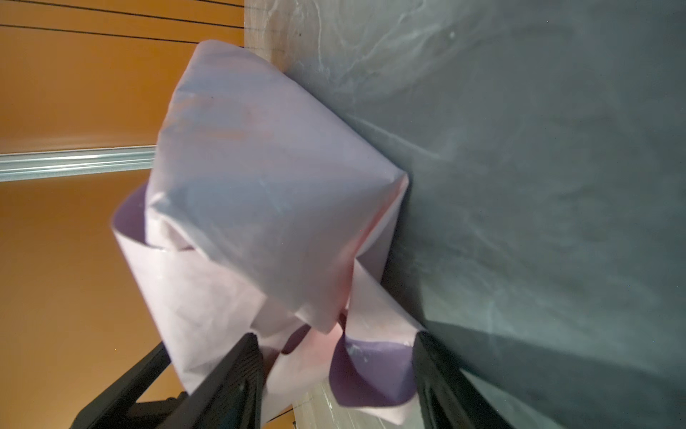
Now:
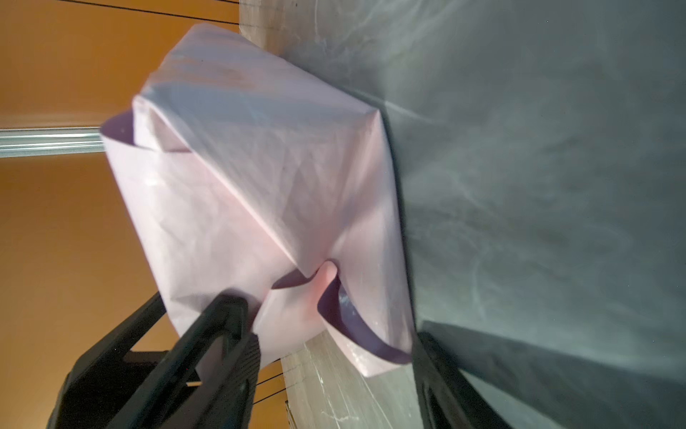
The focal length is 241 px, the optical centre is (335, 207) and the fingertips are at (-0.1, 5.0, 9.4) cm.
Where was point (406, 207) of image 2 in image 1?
[414, 239]
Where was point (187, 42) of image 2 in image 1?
[195, 69]
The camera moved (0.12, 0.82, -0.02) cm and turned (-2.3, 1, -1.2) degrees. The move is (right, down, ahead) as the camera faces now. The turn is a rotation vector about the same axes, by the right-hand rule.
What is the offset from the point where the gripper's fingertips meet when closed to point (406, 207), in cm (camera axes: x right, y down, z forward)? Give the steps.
Match in image 1: (414, 239)
Lens distortion: small, but non-square pixels can throw off triangulation
Depth by eye: about 9.2 cm
Right of the camera = (x - centre x) * depth / focal length = (406 - 335) * 9.2 / 241 = 2.7 cm
Down from the camera = (y - centre y) * depth / focal length = (207 - 207) * 9.2 / 241 = 0.0 cm
Offset = (right, down, depth) - fingertips = (2.7, 0.0, 9.2) - (-0.1, 5.0, 9.4) = (2.8, -5.0, -0.2) cm
Between the fingers? no
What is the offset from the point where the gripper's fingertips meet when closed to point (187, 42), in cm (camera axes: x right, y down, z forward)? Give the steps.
Match in image 1: (195, 69)
Lens distortion: small
Corrected for the turn = (195, 69) rotated by (2.3, -1, 1.2) degrees = (189, 51)
Parallax in y = 51 - 42 = 9 px, too small to triangulate
Depth by eye: about 12.3 cm
Right of the camera: about -7.6 cm
Down from the camera: about -7.9 cm
Offset = (right, down, depth) - fingertips = (-7.6, -7.9, 12.3) - (-0.1, 5.0, 9.4) = (-7.5, -12.9, 2.9) cm
Between the fingers? no
